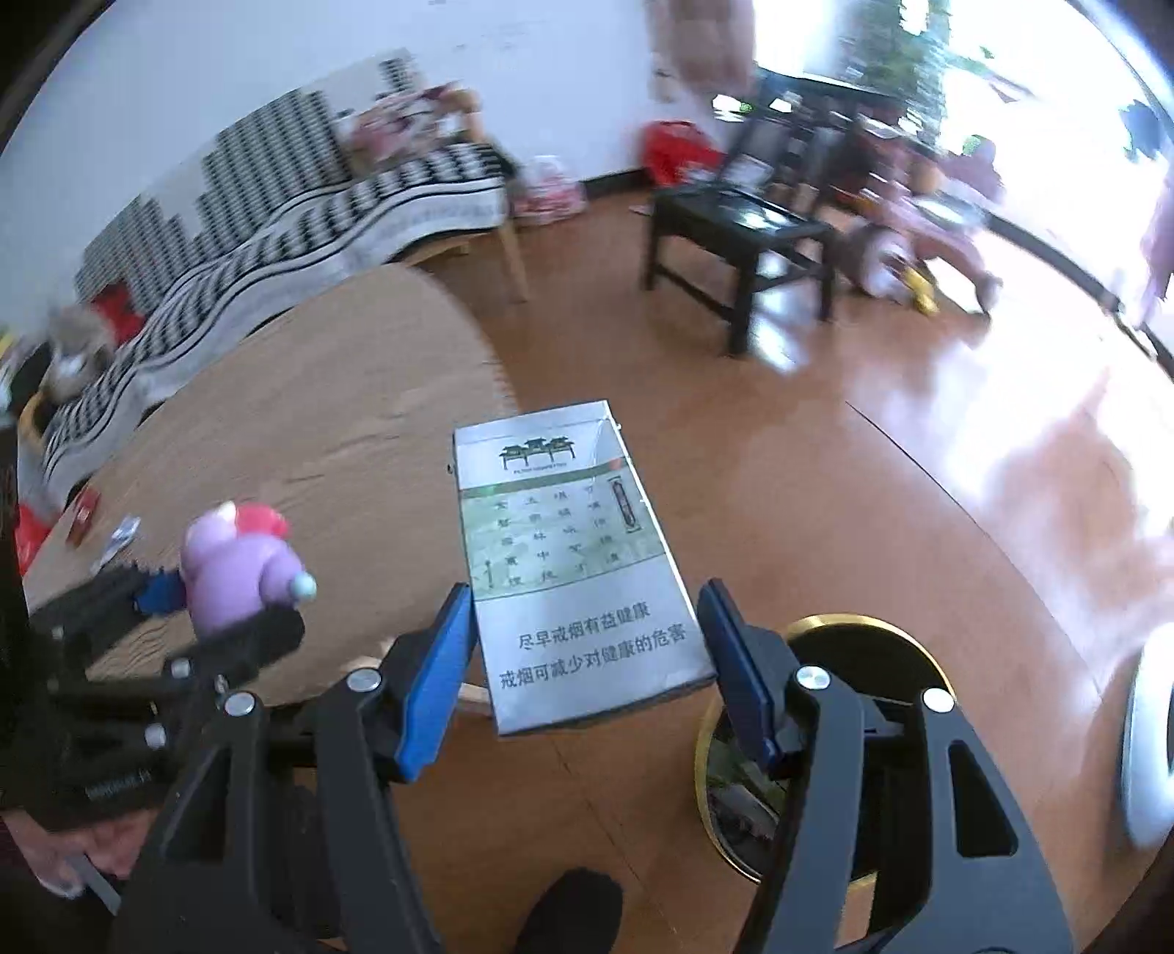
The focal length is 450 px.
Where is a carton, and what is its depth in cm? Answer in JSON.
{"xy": [573, 573], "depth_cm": 11.4}
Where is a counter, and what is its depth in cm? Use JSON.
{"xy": [294, 456], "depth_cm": 28.3}
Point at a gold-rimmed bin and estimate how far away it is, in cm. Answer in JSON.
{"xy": [878, 660], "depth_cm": 33.6}
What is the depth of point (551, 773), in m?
0.505
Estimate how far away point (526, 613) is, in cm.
10.7
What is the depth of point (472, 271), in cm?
142.9
